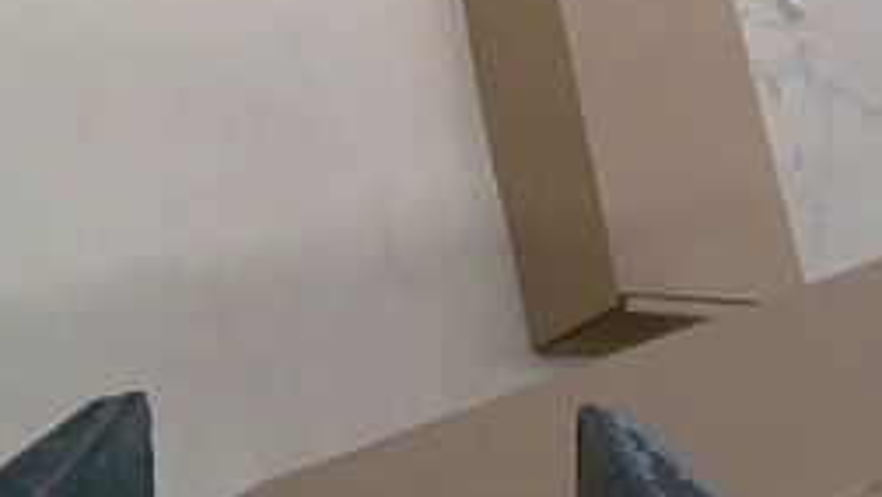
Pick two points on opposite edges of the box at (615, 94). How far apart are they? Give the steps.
Actual span: about 10.6 cm
Opposite edges: (487, 123), (747, 65)
Span in the image = sqrt((747 - 487)^2 + (123 - 65)^2) = 266 px
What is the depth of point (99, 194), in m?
0.420
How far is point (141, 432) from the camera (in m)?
0.142
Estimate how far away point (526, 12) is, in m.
0.503
